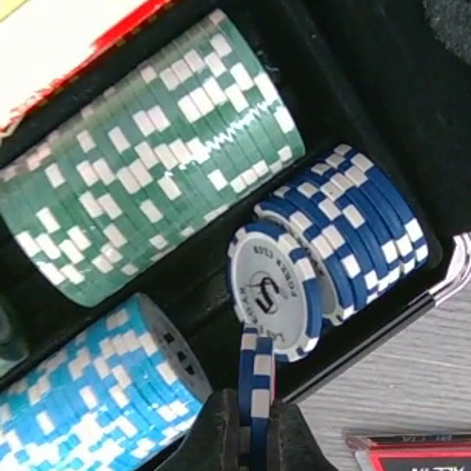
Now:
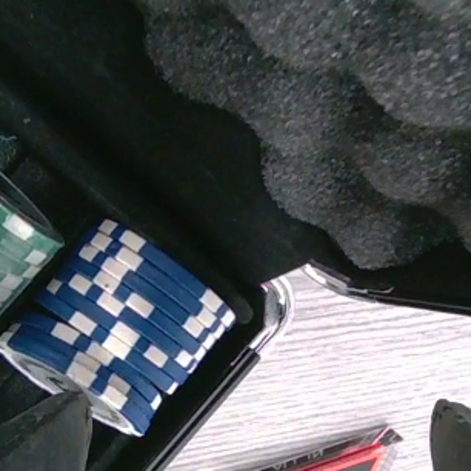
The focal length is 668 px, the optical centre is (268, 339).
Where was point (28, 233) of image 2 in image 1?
[289, 127]
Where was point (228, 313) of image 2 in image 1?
[423, 247]
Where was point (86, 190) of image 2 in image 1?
[340, 106]
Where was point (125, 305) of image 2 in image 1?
[341, 213]
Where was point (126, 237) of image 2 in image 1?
[357, 159]
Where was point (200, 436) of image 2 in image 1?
[350, 381]
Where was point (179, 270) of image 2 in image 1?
[395, 194]
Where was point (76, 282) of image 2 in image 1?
[304, 188]
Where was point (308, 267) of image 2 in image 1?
out of view
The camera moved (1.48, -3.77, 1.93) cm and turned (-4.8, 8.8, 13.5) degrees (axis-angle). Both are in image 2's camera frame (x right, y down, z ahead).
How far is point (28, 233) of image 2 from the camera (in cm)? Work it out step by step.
In image 1: (289, 127)
Lens distortion: small
With the camera's turn undone = (289, 127) rotated by (4.8, -8.8, -13.5) degrees = (127, 74)
Disparity in y = 74 - 233 = -159 px
Pixels from centre = 74 - 339 = -265 px
Depth = (focal length × move down - pixels from centre × move ahead) / disparity = (668 × (-3.77) - (-265) × 1.93) / (-159) = (-2518.36 - (-511.45)) / (-159) = -2006.91 / (-159) = 12.6 cm
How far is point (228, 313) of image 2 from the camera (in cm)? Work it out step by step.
In image 1: (423, 247)
Lens distortion: small
With the camera's turn undone = (423, 247) rotated by (4.8, -8.8, -13.5) degrees = (288, 170)
Disparity in y = 170 - 313 = -143 px
Pixels from centre = 170 - 339 = -169 px
Depth = (focal length × move down - pixels from centre × move ahead) / disparity = (668 × (-3.77) - (-169) × 1.93) / (-143) = (-2518.36 - (-326.17)) / (-143) = -2192.19 / (-143) = 15.3 cm
